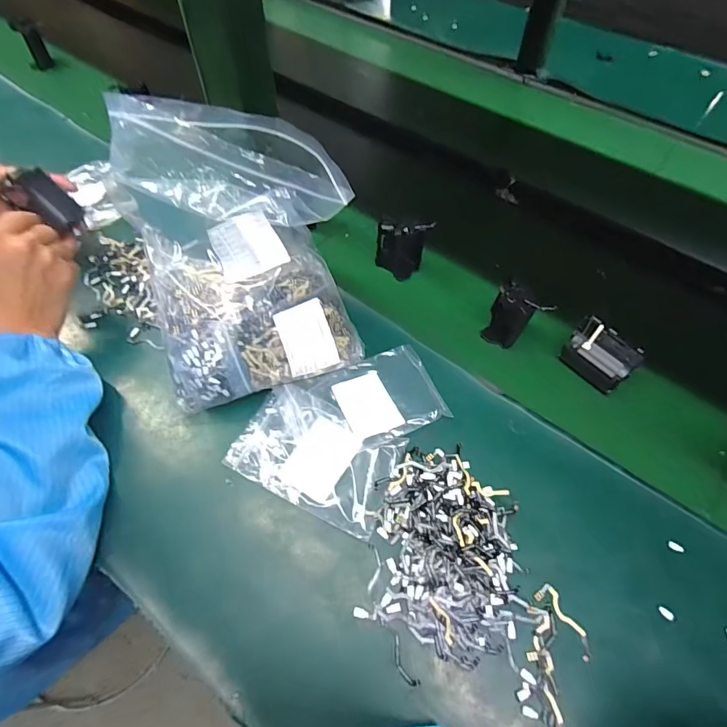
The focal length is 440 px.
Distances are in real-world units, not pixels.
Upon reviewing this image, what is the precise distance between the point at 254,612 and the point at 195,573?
0.06m

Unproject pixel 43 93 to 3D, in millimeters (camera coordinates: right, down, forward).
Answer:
(-593, -502, 821)

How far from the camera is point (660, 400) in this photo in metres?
0.45

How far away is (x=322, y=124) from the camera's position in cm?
72.7

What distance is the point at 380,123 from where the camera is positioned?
724 mm

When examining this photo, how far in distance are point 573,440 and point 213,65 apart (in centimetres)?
44.2

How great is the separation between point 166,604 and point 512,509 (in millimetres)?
288

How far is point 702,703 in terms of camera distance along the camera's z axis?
317 millimetres

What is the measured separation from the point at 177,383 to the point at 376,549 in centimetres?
23.5

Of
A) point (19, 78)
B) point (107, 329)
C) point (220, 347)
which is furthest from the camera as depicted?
point (19, 78)

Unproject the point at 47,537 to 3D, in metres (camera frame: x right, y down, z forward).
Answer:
(-0.229, 0.126, 0.330)

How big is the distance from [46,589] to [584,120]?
0.97 m

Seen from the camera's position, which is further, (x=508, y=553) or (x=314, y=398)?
(x=314, y=398)

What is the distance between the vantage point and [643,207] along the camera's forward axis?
2.034ft

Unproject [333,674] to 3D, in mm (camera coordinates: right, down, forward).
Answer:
(-22, 229, 330)

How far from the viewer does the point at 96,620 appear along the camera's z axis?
63.9 centimetres

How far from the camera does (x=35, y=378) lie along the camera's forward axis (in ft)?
1.23

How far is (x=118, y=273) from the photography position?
0.53m

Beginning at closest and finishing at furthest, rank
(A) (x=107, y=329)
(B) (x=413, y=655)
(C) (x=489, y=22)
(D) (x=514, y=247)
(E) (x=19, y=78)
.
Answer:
(B) (x=413, y=655) < (A) (x=107, y=329) < (D) (x=514, y=247) < (E) (x=19, y=78) < (C) (x=489, y=22)

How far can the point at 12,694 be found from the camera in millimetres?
560

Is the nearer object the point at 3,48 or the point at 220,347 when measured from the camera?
the point at 220,347

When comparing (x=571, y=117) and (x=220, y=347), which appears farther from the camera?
(x=571, y=117)

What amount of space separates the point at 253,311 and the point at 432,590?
0.27 metres
